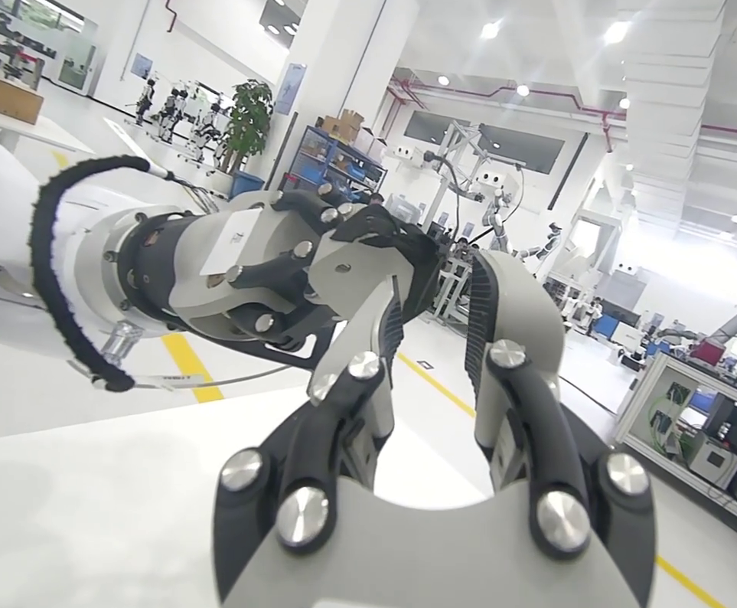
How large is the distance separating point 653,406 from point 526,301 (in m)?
3.436

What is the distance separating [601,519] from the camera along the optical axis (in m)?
0.059

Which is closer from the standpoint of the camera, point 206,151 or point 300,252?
point 300,252

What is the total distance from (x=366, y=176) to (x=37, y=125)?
11.605 ft

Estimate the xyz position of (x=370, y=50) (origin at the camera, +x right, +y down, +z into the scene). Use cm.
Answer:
(5.4, -362.9, 466.5)

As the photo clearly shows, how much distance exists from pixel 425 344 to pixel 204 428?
113.94 inches

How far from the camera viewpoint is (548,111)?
5.620 metres

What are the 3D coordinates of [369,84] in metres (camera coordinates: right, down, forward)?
(0.037, -3.257, 4.869)

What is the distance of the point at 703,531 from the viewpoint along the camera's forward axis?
191.2 cm

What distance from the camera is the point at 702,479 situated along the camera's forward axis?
220.6 centimetres

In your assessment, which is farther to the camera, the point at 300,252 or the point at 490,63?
the point at 490,63

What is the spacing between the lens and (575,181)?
572.3 cm

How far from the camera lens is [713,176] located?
4479 millimetres

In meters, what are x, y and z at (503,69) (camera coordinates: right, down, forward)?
(2.392, -4.198, 5.384)

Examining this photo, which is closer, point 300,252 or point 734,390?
point 300,252

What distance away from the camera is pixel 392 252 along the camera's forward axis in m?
0.128

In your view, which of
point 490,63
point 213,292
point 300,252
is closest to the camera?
point 300,252

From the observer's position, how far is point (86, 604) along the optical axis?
12.34 inches

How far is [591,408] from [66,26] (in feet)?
31.049

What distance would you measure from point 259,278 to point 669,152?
21.172ft

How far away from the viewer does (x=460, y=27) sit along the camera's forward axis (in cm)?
520.9

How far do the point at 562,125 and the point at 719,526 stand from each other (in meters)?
6.379

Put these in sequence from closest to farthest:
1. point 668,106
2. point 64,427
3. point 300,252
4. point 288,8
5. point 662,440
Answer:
1. point 300,252
2. point 64,427
3. point 662,440
4. point 668,106
5. point 288,8
